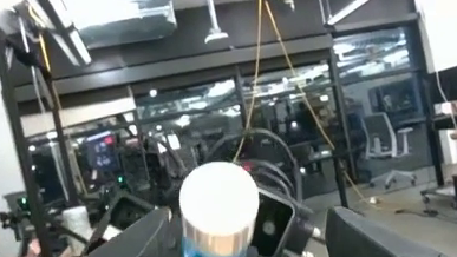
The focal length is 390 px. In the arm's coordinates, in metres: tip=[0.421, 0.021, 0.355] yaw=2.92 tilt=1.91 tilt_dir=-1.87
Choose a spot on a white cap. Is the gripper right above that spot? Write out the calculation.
White cap: pixel (219, 199)
Spot straight below the gripper: (255, 228)
Offset right in the picture ≈ -0.008 m
Offset up in the picture ≈ -0.001 m
Picture right, in the arm's axes = (cos(yaw), sin(yaw)) = (cos(2.92), sin(2.92)) = (-0.976, 0.220)
Picture up, in the arm's axes = (-sin(yaw), cos(yaw)) = (-0.220, -0.976)
Move = offset right × picture right + offset up × picture up = -0.008 × (-0.976, 0.220) + (-0.001) × (-0.220, -0.976) = (0.008, -0.001) m
Target = tip + move = (0.421, 0.021) + (0.008, -0.001) = (0.429, 0.020) m
Length of the move = √(0.008² + (-0.001)²) = 0.008 m
Lined up (within 0.02 m)? 0.008 < 0.02, so yes
